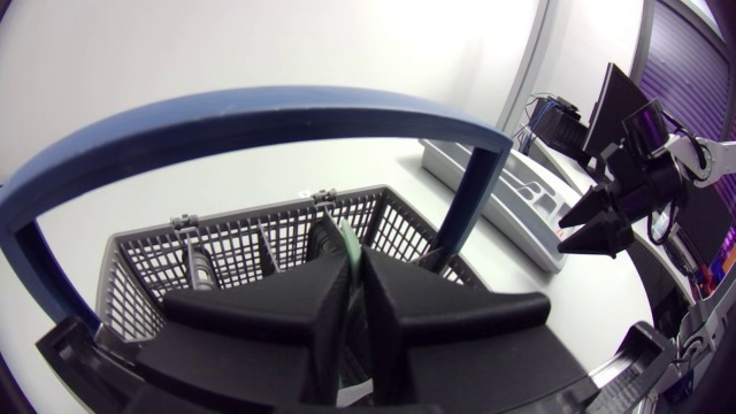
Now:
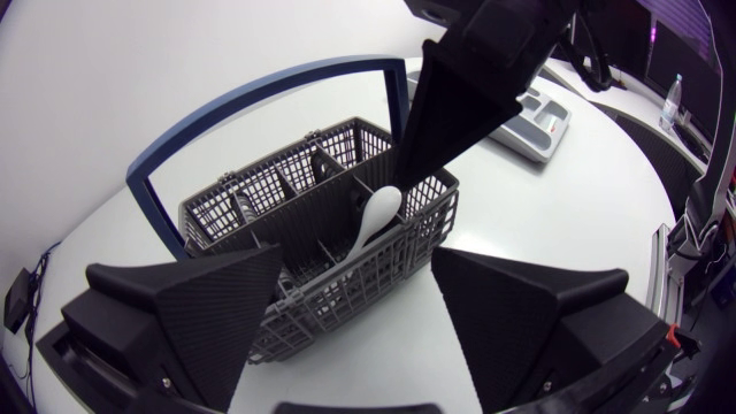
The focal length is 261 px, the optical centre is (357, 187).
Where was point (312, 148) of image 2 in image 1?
[317, 214]
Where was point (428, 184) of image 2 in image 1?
hidden
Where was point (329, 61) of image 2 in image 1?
[437, 107]
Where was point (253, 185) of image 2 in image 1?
[220, 242]
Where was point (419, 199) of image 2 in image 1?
hidden
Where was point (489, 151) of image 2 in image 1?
[501, 250]
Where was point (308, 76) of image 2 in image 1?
[405, 123]
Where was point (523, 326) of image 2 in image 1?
on the gripper
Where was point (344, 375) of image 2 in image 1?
out of view
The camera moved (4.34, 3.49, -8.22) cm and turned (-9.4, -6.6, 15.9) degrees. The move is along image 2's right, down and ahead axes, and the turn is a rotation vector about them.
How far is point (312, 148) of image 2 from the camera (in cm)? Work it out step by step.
Same point in image 1: (317, 214)
Lens distortion: small
Without the rotation = (317, 214) rotated by (9.4, 6.6, -15.9) degrees = (350, 177)
Shift in x = 350 - 312 = 38 px
Pixels from centre = 350 - 357 = -7 px
Depth = (focal length * move right - pixels from centre * move ahead) / shift = (261 * 4.34 - (-7) * (-8.22)) / 38 = (1132.74 - 57.54) / 38 = 1075.2 / 38 = 28.3 cm
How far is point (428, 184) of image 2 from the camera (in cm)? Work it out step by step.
Same point in image 1: hidden, so can't triangulate
Depth: about 24.0 cm
